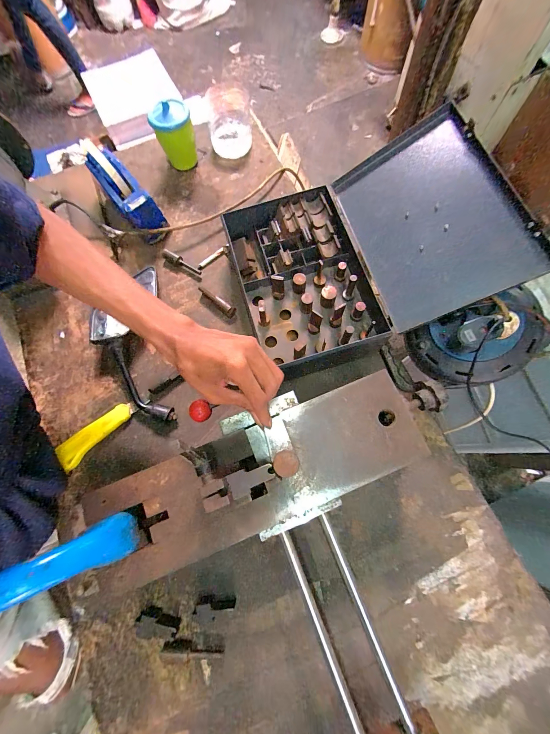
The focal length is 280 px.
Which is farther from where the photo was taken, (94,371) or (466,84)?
(466,84)

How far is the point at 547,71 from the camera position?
4.027ft

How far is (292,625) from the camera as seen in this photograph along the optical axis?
369 millimetres

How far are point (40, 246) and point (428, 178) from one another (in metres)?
0.509

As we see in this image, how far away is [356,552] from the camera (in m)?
0.388

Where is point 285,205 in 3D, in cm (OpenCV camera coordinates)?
(1.8, -27.7, 48.6)

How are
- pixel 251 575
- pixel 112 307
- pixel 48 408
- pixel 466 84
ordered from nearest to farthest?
pixel 112 307
pixel 251 575
pixel 48 408
pixel 466 84

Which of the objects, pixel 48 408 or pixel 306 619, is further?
pixel 48 408

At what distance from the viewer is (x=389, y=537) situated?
39.6cm

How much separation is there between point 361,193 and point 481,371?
339 mm

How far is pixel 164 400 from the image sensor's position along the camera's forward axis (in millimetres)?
457

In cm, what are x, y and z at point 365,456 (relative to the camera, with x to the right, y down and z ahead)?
(10.4, 10.4, 31.7)

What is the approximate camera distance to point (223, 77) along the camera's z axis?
76.93 inches

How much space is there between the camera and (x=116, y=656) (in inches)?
14.22

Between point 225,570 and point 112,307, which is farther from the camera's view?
point 225,570

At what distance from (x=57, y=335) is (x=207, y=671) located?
569mm

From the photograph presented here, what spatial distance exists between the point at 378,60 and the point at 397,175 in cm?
213.7

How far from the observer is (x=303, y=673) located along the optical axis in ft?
1.148

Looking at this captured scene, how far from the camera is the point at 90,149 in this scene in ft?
1.588

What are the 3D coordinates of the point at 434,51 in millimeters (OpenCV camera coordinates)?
(373, -734, 663)

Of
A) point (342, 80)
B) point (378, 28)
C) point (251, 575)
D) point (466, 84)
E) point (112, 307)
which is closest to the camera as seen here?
point (112, 307)

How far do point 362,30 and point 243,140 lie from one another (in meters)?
1.909

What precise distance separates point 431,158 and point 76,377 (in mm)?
670
